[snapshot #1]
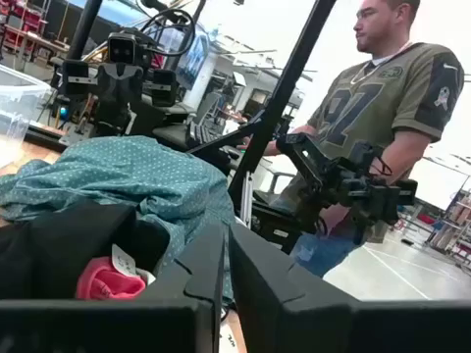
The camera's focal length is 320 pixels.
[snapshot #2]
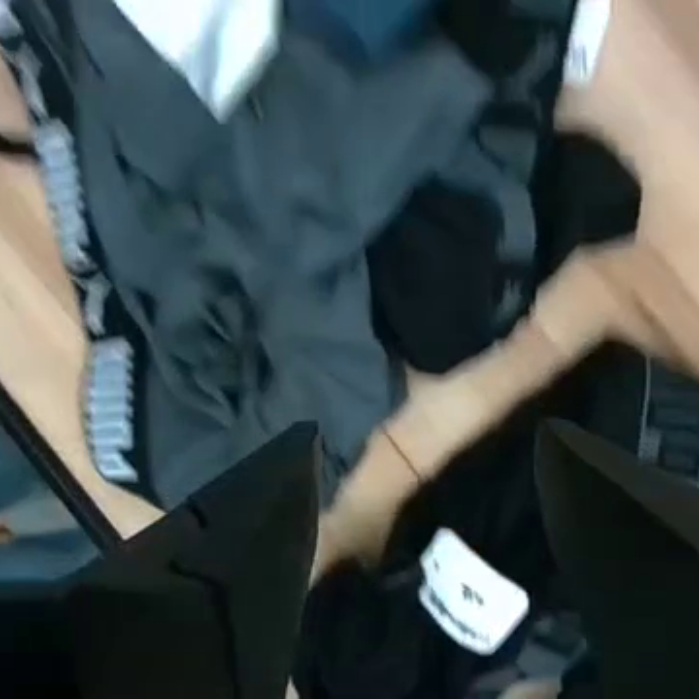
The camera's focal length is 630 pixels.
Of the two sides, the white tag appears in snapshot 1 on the left.
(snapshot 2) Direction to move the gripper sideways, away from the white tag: left.
